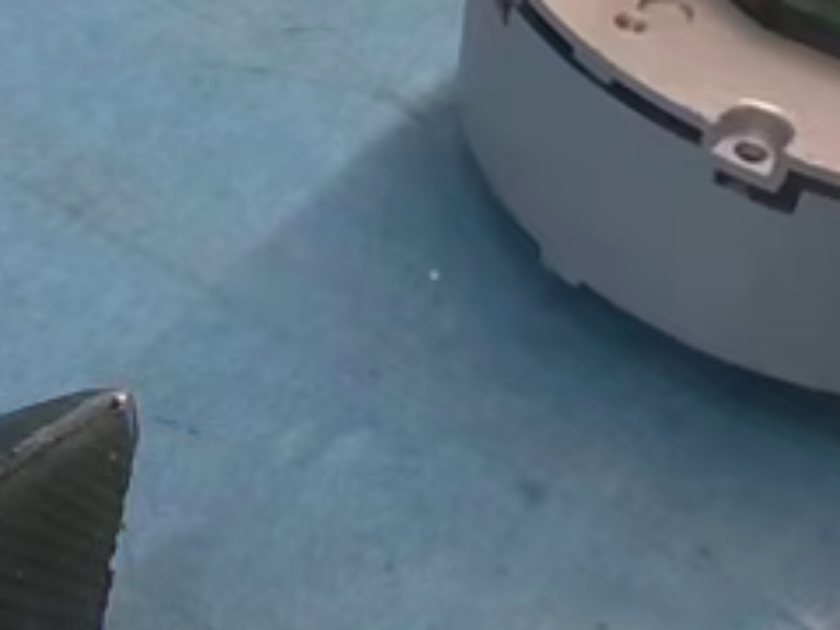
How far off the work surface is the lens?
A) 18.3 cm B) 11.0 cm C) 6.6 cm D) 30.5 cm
B) 11.0 cm
